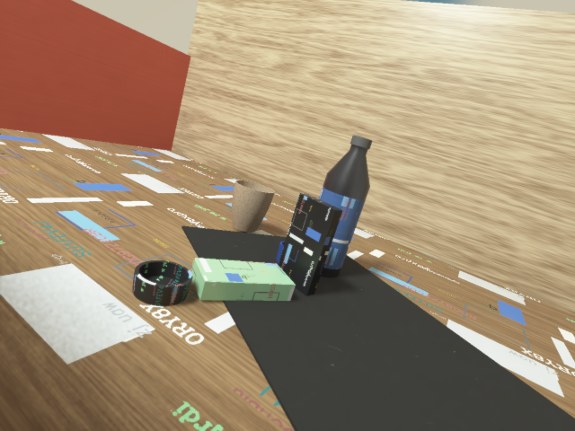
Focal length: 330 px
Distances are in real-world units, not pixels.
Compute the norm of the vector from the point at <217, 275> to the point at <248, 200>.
236 millimeters

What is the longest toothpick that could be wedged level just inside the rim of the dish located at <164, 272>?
49 millimeters

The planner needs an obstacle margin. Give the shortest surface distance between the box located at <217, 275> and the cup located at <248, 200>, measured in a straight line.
167 millimeters

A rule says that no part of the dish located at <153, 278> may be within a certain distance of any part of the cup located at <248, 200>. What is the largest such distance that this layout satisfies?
230 millimeters

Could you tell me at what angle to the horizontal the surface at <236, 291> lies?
90°

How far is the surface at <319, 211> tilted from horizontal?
90°

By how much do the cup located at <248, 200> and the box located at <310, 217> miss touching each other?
137 millimeters

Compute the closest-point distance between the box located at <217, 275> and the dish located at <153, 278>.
8 millimeters

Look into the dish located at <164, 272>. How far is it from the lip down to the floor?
17 millimeters

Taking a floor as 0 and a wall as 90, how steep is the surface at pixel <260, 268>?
0°

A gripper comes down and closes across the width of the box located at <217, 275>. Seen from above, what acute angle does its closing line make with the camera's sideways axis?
59°

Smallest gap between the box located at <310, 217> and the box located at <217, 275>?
19 millimeters

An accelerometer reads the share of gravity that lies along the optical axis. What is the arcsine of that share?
13°

